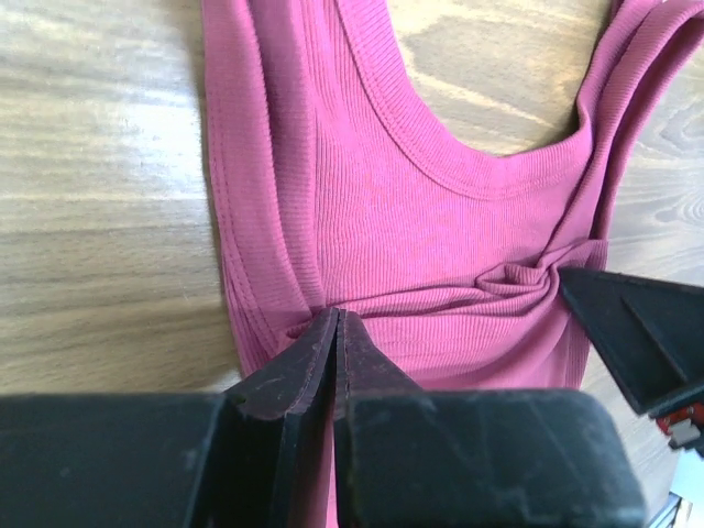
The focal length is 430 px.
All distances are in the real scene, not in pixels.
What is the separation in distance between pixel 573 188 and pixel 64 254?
23.2 cm

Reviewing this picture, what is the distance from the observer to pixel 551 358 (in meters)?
0.246

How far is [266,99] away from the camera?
126 mm

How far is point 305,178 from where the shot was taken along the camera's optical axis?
0.136 metres

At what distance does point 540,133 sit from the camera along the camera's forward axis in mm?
211

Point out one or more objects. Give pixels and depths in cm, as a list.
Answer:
- red cloth (440, 220): 18.5 cm

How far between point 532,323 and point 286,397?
0.181m

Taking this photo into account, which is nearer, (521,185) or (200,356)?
(200,356)

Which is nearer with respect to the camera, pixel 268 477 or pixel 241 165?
pixel 268 477

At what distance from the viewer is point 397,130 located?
15.8 centimetres

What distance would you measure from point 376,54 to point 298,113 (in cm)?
3.8

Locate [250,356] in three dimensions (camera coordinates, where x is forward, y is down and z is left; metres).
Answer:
(0.141, 0.029, 0.034)

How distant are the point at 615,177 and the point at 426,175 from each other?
14.2 centimetres

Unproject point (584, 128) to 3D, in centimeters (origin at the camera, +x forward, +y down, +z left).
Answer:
(21.8, -7.3, -11.8)

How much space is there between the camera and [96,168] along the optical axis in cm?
10.6

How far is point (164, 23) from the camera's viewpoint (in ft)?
0.352

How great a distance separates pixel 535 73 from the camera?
19.8 centimetres

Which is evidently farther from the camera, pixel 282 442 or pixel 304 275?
pixel 304 275
